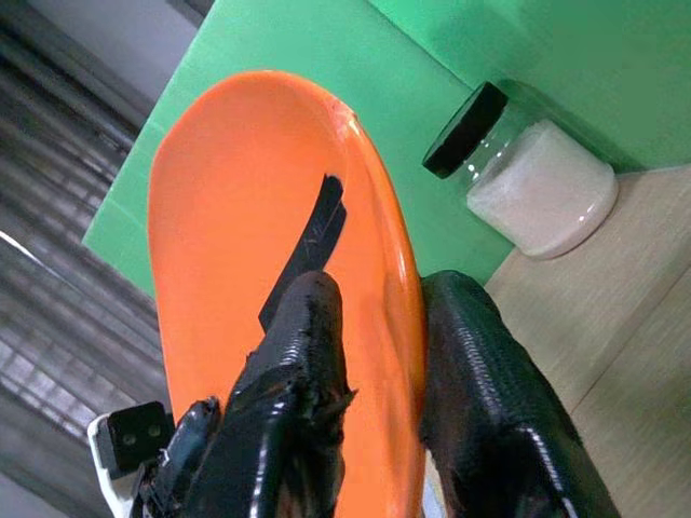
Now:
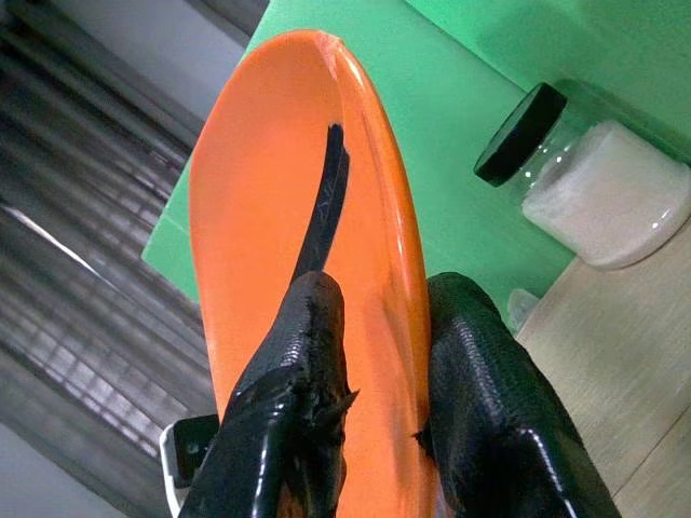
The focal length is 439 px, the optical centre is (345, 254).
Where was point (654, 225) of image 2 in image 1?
[581, 218]
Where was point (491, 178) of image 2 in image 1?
[438, 170]
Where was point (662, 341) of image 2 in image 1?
[582, 322]
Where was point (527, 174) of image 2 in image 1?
[470, 167]
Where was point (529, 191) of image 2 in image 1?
[472, 184]
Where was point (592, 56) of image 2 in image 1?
[530, 59]
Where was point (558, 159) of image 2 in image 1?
[498, 154]
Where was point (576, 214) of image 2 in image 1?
[514, 206]
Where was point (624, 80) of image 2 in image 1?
[557, 83]
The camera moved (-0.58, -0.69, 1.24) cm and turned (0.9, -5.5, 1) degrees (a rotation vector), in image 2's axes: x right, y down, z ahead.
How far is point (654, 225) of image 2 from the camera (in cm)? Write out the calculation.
Match in image 1: (581, 218)
Lens distortion: small
Without the rotation = (581, 218) rotated by (-0.9, 5.5, -1) degrees = (637, 218)
Disparity in x = 637 - 654 = -17 px
Pixels from centre = 637 - 345 = 292 px
Depth = (focal length · move right - pixels from centre · move ahead) / disparity = (439 · (-0.58) - 292 · 1.24) / (-17) = (-254.62 - 362.08) / (-17) = -616.7 / (-17) = 36.3 cm
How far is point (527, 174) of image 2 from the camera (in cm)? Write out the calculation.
Match in image 1: (470, 167)
Lens distortion: small
Without the rotation = (470, 167) rotated by (-0.9, 5.5, -1) degrees = (515, 169)
Disparity in x = 515 - 527 = -12 px
Pixels from centre = 515 - 345 = 170 px
Depth = (focal length · move right - pixels from centre · move ahead) / disparity = (439 · (-0.58) - 170 · 1.24) / (-12) = (-254.62 - 210.8) / (-12) = -465.42 / (-12) = 38.8 cm
